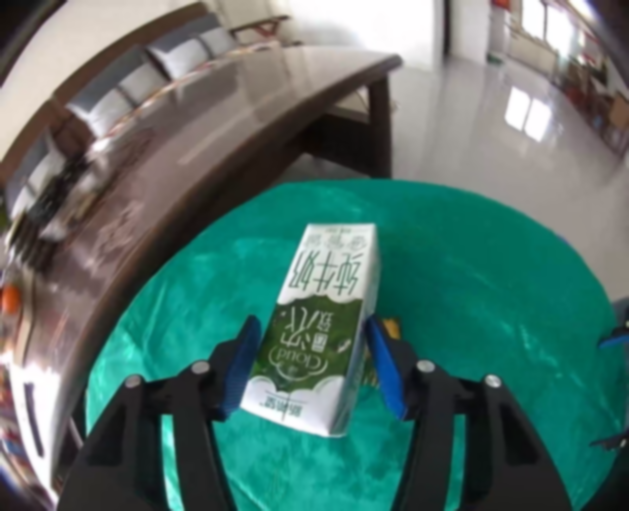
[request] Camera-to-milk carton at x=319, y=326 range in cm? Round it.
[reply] 11 cm
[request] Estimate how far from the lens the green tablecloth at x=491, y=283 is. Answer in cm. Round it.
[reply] 16 cm
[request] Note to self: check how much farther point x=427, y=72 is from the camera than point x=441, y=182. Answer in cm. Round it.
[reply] 63 cm
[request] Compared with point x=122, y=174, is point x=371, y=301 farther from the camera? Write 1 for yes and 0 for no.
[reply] 0
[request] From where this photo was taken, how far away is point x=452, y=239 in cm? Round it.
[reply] 18 cm
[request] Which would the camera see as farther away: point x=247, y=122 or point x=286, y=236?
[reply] Point x=247, y=122
